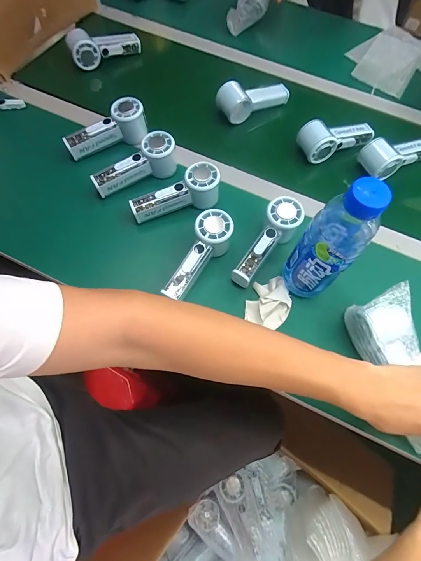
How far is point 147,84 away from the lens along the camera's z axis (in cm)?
72.2

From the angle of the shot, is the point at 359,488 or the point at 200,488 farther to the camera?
the point at 359,488

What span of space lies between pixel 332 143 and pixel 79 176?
0.471m

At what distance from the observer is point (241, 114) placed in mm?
608

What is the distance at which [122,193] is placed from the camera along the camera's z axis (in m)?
0.538

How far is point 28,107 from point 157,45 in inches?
13.76

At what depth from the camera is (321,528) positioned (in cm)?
55.2

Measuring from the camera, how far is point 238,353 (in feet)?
0.847

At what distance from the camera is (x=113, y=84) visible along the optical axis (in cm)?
71.4

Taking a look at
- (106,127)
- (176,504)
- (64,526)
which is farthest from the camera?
(106,127)

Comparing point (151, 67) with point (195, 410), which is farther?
point (151, 67)

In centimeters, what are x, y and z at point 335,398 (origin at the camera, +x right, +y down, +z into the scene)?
(12.1, 11.4, 29.0)

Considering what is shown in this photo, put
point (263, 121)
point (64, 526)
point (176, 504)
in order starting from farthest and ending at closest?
point (263, 121)
point (176, 504)
point (64, 526)

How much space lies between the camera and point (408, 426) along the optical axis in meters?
0.298

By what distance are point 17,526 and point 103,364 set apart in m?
0.298

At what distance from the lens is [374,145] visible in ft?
1.812

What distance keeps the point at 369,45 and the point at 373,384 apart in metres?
0.835

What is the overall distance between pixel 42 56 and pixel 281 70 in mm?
547

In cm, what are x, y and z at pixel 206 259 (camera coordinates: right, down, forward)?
(-0.7, -3.1, 45.4)

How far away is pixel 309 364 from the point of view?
0.283m

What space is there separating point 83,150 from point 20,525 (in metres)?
0.560

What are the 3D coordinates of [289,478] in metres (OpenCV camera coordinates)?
(0.184, 0.464, 0.702)

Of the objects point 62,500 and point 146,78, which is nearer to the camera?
point 62,500
